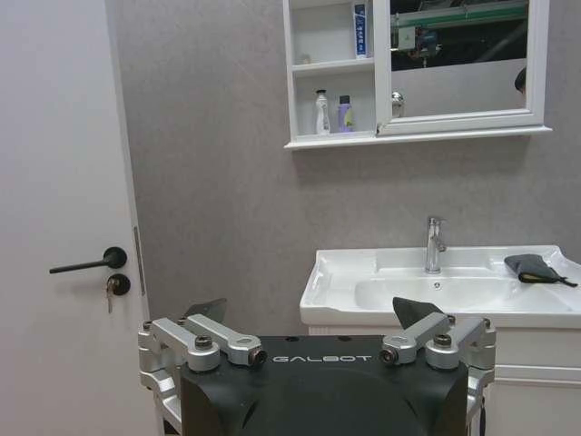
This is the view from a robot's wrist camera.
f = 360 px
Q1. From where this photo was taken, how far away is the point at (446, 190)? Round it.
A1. It's roughly 119 centimeters from the lens.

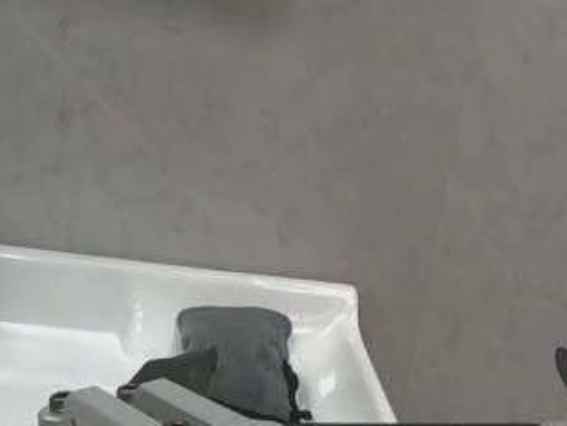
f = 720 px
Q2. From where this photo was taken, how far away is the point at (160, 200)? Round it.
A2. It's roughly 70 centimeters from the lens.

